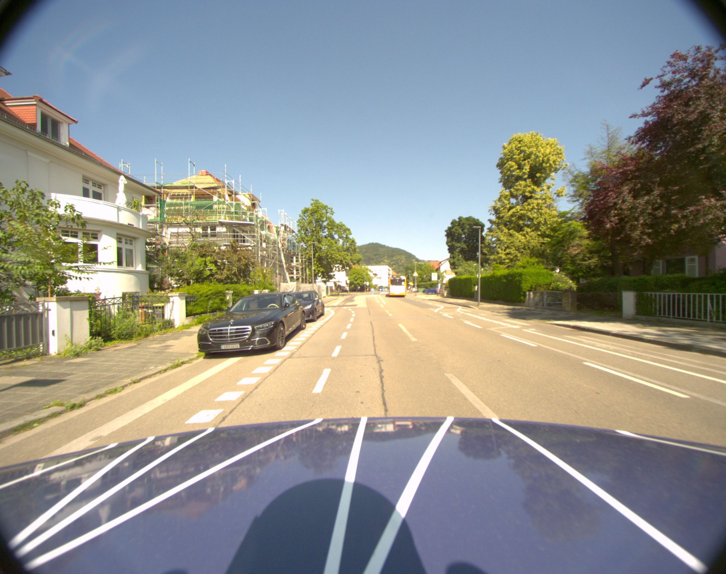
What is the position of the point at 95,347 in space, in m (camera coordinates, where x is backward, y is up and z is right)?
(-6.49, -1.46, -6.84)

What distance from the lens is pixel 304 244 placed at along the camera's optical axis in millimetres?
51220

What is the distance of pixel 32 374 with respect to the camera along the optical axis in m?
5.11

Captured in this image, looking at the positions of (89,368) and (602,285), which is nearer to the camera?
(89,368)

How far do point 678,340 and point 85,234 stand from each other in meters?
23.1

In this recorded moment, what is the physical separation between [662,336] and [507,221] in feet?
83.2

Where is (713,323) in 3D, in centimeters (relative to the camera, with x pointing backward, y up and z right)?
(-809, -105, 1107)

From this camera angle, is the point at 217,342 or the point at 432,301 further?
the point at 432,301

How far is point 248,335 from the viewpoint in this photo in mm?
5759

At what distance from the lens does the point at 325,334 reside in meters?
9.23

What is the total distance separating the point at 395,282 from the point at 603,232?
28.5m

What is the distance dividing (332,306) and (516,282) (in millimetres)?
14473

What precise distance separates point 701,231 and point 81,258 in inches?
673

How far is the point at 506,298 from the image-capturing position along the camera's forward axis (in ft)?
61.9

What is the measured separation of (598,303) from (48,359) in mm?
21441

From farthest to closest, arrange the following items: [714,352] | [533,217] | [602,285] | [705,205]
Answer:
[533,217] → [602,285] → [705,205] → [714,352]

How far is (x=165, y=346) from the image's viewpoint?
771 cm

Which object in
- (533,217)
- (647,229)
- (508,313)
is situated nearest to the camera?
(647,229)

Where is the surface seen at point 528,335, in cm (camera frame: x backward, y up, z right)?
(-875, -155, 562)

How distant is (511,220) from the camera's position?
29.3 meters

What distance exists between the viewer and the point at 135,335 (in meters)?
7.94

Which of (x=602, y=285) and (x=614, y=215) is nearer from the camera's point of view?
(x=614, y=215)

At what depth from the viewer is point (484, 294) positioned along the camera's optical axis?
886 inches
